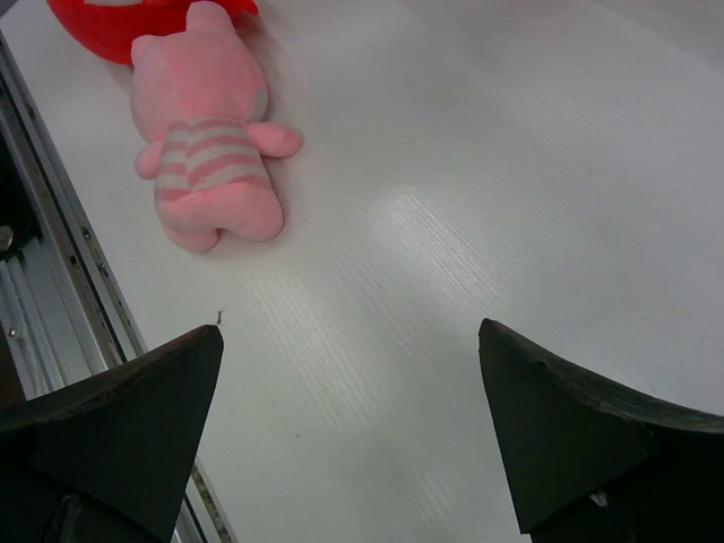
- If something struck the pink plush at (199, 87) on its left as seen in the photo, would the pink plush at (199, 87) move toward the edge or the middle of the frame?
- the middle
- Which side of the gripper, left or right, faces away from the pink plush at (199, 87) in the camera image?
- right
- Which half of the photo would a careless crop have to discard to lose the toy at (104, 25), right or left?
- left
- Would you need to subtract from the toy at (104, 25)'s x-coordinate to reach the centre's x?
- no
